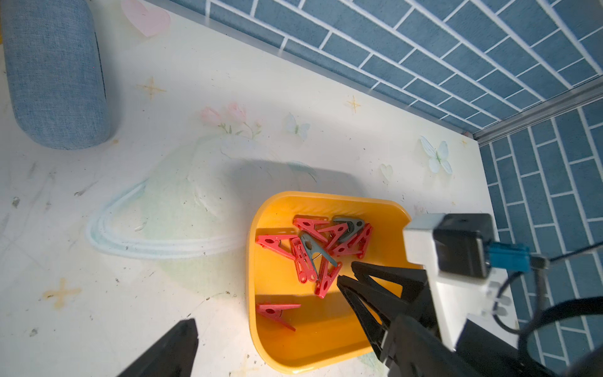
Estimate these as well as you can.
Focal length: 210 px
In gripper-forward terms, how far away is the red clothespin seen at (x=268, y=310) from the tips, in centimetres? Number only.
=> 10.8
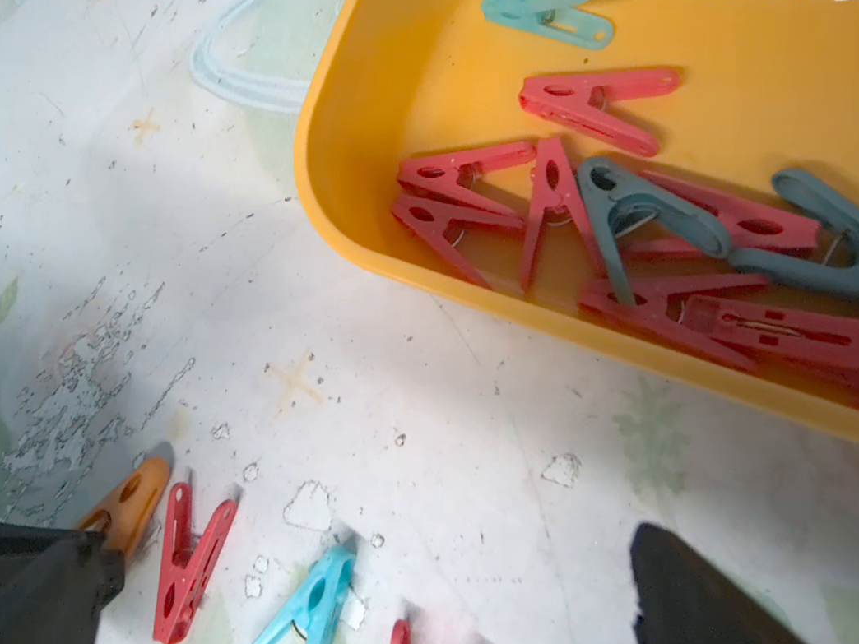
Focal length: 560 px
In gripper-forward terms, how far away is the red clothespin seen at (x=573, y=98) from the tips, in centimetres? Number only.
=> 15.8
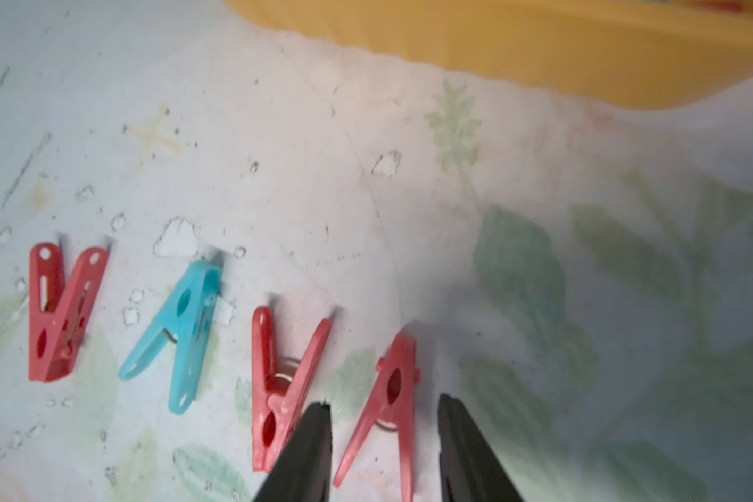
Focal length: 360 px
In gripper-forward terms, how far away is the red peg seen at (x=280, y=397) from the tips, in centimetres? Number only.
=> 2.8
